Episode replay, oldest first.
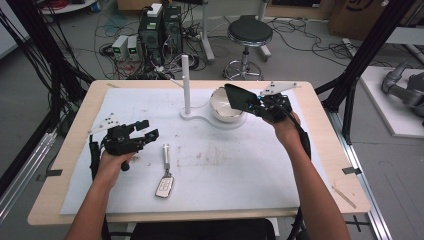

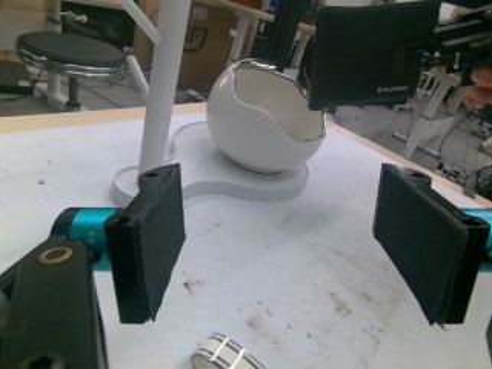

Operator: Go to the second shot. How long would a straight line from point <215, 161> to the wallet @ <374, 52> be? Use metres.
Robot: 0.190 metres
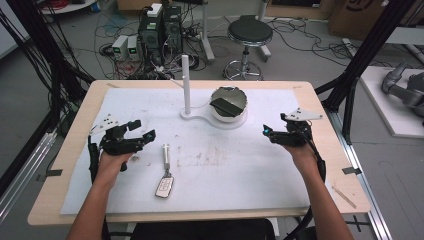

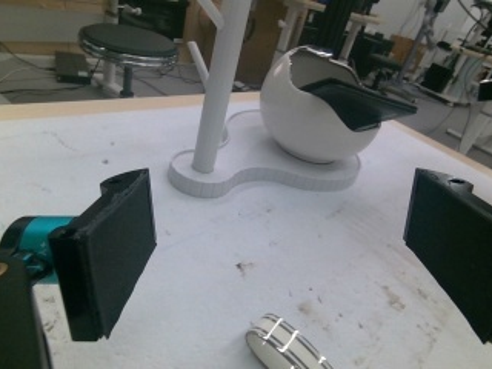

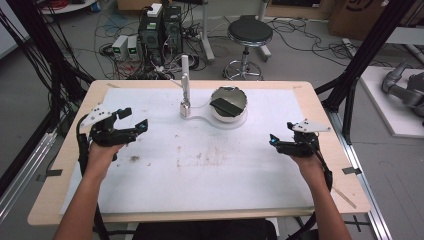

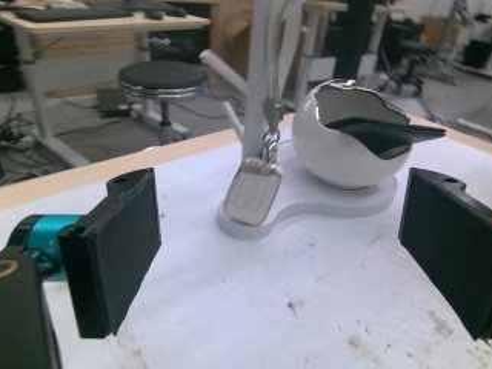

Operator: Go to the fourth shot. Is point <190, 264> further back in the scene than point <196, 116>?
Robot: no
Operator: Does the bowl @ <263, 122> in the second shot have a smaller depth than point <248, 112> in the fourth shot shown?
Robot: yes
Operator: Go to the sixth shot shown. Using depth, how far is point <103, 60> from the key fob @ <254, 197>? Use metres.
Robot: 1.824 metres
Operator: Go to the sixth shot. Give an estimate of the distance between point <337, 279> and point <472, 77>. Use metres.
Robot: 4.357 metres
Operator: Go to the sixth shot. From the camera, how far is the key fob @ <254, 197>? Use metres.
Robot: 0.309 metres
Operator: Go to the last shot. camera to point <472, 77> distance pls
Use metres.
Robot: 3.657 metres
